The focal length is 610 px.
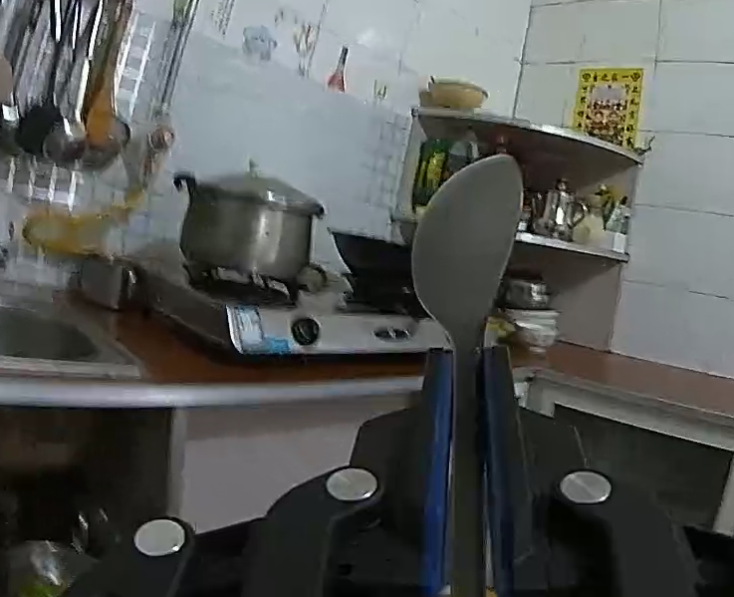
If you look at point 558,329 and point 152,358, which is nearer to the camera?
point 152,358

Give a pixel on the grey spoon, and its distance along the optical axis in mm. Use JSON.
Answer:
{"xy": [466, 238], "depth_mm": 140}

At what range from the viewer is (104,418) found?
79.1 cm

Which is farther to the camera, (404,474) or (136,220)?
(136,220)

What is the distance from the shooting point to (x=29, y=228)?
1.039 m

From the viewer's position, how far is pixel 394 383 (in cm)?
105.5

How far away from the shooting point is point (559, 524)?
0.253 ft

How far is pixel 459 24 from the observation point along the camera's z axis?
1866mm

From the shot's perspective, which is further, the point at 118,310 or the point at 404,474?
the point at 118,310

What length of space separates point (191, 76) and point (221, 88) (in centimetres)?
8.8

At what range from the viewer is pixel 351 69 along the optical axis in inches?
63.23

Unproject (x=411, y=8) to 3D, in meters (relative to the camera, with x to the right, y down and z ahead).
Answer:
(0.117, -0.868, 1.704)

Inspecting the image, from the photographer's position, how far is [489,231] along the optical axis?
14.0 cm

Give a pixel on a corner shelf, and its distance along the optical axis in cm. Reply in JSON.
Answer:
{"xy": [547, 149], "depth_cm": 181.7}

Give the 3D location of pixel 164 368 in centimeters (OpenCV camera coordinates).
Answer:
(-28.3, 10.1, 82.5)

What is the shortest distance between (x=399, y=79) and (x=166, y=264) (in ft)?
3.160

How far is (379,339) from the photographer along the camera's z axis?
3.664 feet

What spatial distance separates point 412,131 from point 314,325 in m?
1.010

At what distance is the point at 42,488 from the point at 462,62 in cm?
173.4

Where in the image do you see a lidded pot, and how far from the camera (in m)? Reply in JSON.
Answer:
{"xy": [246, 224], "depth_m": 1.032}
